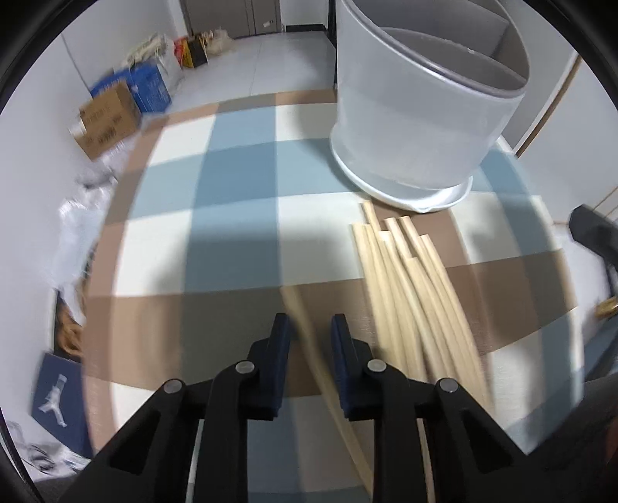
[request] I want to know how far the white divided utensil holder at pixel column 420, row 115 is from the camera. Report lengths in cm.
[reply] roughly 8 cm
[request] i need the depth for the table at pixel column 231, row 185
Report lengths in cm.
[reply] roughly 17 cm
[request] Let me know the depth of the surface at column 382, row 359. Report lengths in cm.
[reply] roughly 12 cm
[request] Report the depth value at the surface at column 471, row 245. Report lengths in cm.
[reply] roughly 15 cm
